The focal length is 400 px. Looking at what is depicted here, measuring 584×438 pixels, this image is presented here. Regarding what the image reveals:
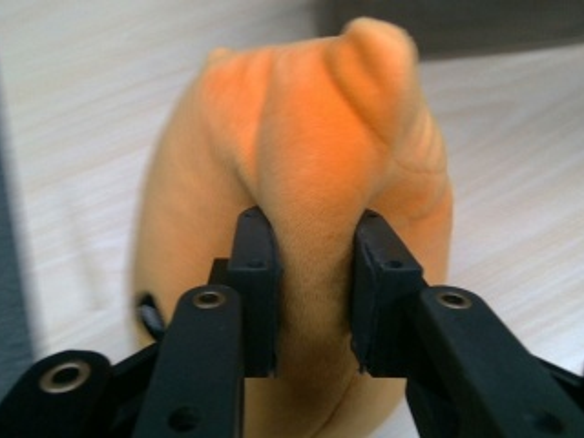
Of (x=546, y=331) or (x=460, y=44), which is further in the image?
(x=460, y=44)

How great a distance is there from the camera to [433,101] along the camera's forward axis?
0.253 meters

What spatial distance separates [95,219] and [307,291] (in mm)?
178

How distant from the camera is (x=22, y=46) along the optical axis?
0.295m

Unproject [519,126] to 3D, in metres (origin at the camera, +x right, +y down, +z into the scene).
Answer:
(0.136, -0.055, 0.242)

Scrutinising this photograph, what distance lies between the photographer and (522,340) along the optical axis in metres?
0.188

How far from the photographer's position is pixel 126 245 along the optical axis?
21.6 centimetres

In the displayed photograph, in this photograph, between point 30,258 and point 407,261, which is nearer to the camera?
point 407,261

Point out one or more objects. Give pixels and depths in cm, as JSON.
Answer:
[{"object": "soft orange plush toy", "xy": [298, 183], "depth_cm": 8.9}]

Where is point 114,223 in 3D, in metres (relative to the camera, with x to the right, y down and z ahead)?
(-0.102, 0.003, 0.223)

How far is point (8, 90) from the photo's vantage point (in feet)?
0.900

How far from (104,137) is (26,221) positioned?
70 millimetres

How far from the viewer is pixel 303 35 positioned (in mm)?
285

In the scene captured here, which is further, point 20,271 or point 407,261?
point 20,271

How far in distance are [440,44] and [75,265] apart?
0.890 ft

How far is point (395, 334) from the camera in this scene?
0.262ft

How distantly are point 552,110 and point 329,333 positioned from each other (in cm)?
23.3

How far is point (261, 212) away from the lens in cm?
9.8
